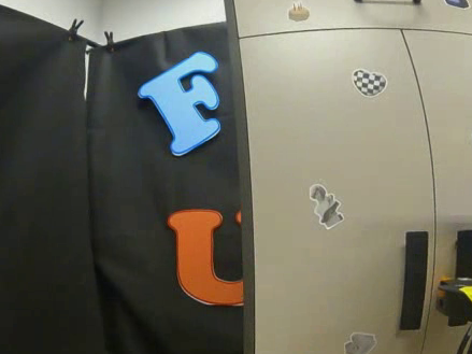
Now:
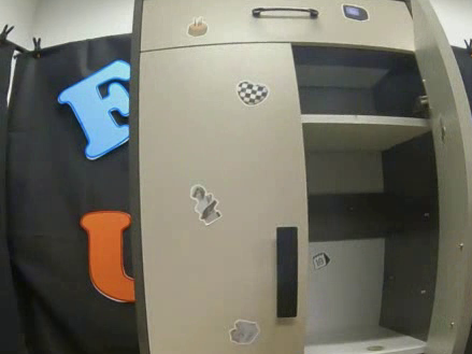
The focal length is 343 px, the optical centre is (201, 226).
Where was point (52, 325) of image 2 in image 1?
[135, 327]
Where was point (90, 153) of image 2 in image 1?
[176, 149]
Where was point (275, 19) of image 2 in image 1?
[379, 5]
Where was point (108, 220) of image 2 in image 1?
[196, 218]
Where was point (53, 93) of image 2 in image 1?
[132, 87]
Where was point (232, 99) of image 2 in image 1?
[348, 89]
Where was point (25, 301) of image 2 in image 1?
[107, 303]
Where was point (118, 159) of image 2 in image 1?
[208, 155]
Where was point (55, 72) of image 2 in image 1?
[132, 66]
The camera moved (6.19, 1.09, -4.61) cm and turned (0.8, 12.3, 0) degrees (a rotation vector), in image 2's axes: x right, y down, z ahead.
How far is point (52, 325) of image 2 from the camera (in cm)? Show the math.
Match in image 1: (135, 327)
Lens distortion: too large to triangulate
Estimated depth ~ 98.3 cm
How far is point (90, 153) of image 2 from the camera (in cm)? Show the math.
Match in image 1: (176, 149)
Lens distortion: too large to triangulate
Estimated depth ~ 96.2 cm
